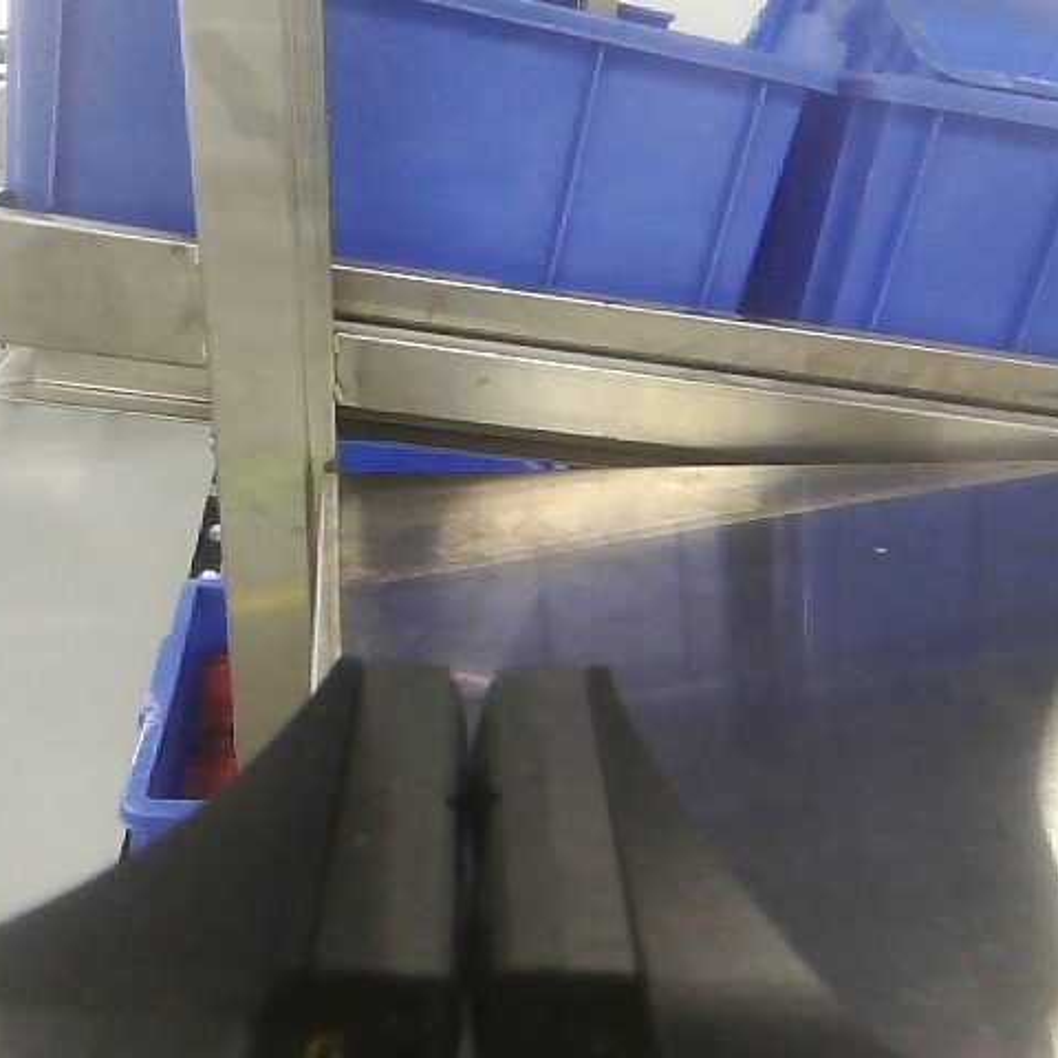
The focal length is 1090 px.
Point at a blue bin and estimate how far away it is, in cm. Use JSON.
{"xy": [964, 214], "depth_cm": 66.3}
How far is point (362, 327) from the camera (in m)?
0.590
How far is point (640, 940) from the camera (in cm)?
7.1
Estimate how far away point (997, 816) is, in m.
0.323
